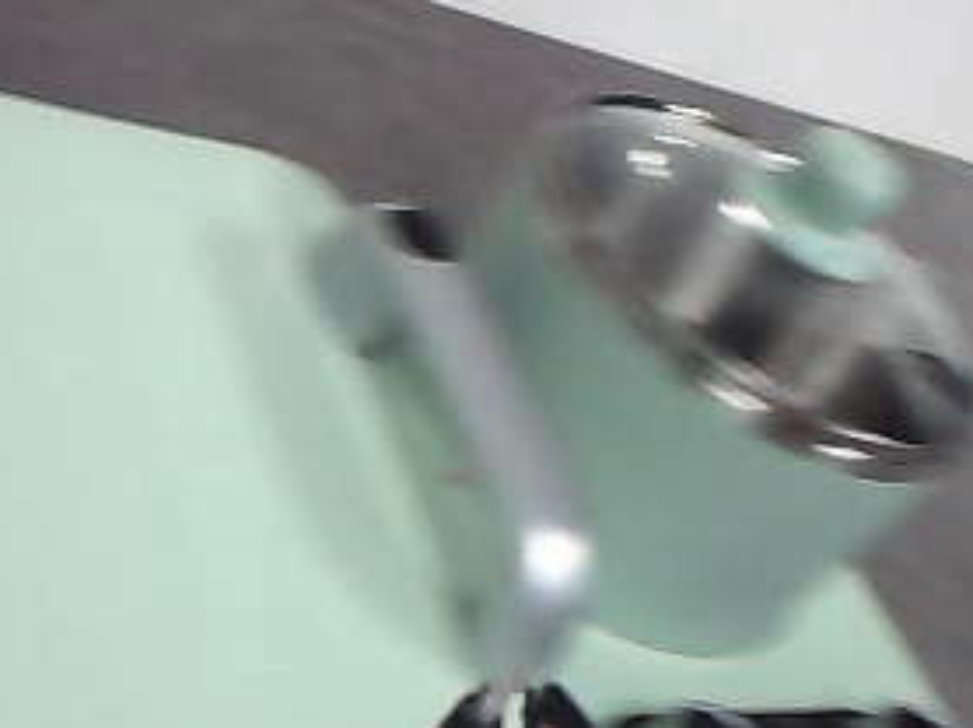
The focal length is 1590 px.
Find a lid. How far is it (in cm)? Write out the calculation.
Position in the image: (740, 250)
Opposite edges: (613, 100), (964, 431)
Size in the image = sqrt((964 - 613)^2 + (431 - 100)^2) = 482 px
Actual size: about 14.7 cm
Depth = focal length * actual size / size in the image = 1590 * 14.7 / 482 = 48.5 cm
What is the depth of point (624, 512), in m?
0.430
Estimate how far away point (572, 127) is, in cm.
46.8
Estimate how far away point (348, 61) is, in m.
0.765
